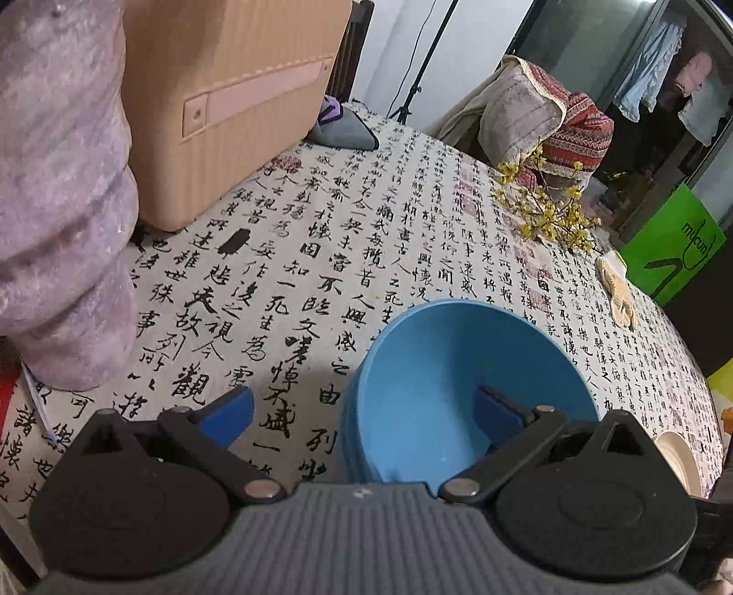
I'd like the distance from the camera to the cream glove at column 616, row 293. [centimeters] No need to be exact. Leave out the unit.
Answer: 52
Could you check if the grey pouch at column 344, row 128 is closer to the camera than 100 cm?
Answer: yes
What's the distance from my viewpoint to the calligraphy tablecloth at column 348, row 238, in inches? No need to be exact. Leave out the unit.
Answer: 15
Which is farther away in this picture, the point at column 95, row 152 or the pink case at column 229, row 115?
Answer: pink case at column 229, row 115
